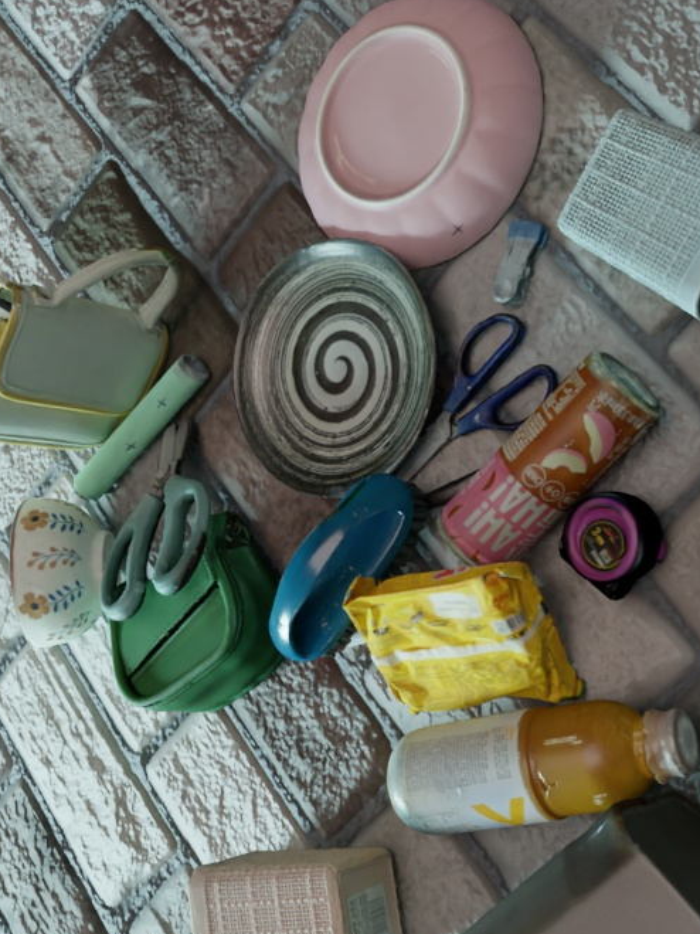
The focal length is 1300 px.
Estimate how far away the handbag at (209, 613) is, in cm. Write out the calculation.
Edges: (259, 550), (121, 694)
Actual size across the view ≈ 14.3 cm
Size in the image = √((259 − 121)² + (694 − 550)²) = 199 px
Distance from the camera = focal length × actual size / size in the image = 1300 × 14.3 / 199 = 93.4 cm
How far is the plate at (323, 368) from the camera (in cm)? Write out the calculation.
Edges: (331, 239), (331, 496)
Actual size across the view ≈ 17.8 cm
Size in the image = 496 − 239 = 257 px
Distance from the camera = focal length × actual size / size in the image = 1300 × 17.8 / 257 = 90.0 cm
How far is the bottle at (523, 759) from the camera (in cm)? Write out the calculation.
Edges: (388, 792), (698, 736)
Actual size across the view ≈ 18.8 cm
Size in the image = √((698 − 388)² + (792 − 736)²) = 315 px
Distance from the camera = focal length × actual size / size in the image = 1300 × 18.8 / 315 = 77.6 cm
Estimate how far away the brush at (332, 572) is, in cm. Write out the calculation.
Edges: (398, 477), (279, 653)
Actual size across the view ≈ 13.7 cm
Size in the image = √((398 − 279)² + (653 − 477)²) = 212 px
Distance from the camera = focal length × actual size / size in the image = 1300 × 13.7 / 212 = 84.0 cm
